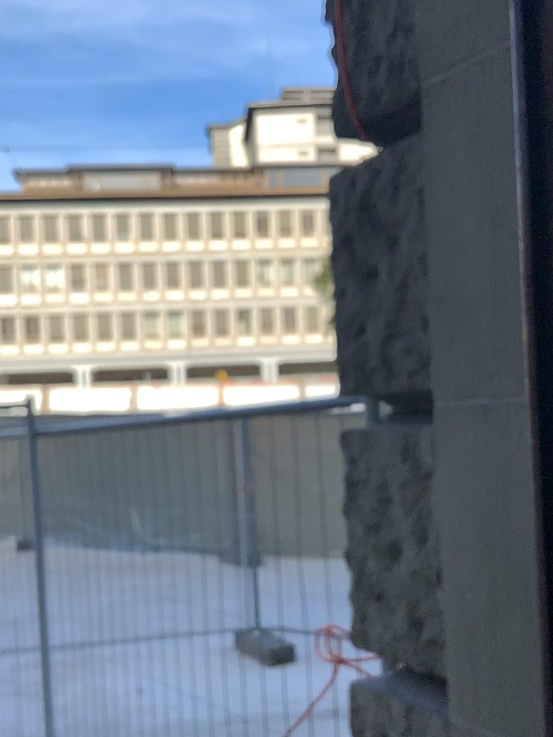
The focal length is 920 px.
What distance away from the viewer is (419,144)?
4.97ft

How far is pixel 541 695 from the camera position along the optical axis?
100cm

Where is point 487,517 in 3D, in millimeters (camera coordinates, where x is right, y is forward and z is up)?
(320, 1383, -226)

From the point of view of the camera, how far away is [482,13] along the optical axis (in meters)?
1.37

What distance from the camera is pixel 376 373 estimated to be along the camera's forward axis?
1.73 m

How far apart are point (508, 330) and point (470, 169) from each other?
261 millimetres

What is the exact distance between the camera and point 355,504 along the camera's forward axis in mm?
1812

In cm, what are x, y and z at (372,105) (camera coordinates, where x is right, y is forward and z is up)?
(18, 173, 49)

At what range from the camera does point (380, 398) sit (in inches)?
67.6

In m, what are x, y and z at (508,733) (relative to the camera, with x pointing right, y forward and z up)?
(0.34, 1.31, -0.53)

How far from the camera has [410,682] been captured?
5.41 ft

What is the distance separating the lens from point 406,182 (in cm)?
155

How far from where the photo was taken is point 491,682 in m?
1.37
